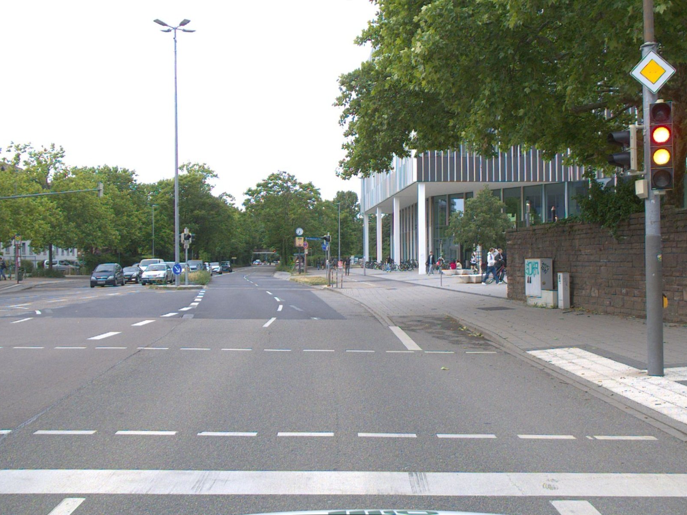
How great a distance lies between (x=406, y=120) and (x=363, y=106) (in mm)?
1195

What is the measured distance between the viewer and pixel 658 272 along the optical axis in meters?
15.2

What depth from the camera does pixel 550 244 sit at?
20.6m

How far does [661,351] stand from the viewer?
35.6 ft

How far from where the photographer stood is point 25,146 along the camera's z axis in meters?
57.1

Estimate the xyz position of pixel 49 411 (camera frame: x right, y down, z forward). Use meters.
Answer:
(-2.90, 1.45, 6.87)

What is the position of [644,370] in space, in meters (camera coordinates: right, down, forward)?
(4.11, 1.47, 9.47)

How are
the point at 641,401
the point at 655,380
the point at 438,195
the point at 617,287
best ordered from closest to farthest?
the point at 641,401 < the point at 655,380 < the point at 617,287 < the point at 438,195

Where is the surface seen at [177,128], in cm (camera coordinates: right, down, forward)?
(-951, -706, 3968)

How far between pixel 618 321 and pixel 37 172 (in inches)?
2483

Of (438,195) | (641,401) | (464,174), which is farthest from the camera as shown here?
(438,195)

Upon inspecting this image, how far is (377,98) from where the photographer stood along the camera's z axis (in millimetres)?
18082

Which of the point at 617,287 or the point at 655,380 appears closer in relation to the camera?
the point at 655,380

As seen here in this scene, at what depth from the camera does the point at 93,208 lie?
226 feet

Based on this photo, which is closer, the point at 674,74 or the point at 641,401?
the point at 641,401

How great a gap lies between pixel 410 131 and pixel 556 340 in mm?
9306

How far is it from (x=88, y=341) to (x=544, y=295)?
12787mm

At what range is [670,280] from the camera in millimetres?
14760

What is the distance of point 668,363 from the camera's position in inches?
384

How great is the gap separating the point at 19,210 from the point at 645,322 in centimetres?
5255

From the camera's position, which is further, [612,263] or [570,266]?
[570,266]

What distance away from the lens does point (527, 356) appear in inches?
451

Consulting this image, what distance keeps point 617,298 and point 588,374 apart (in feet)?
27.6
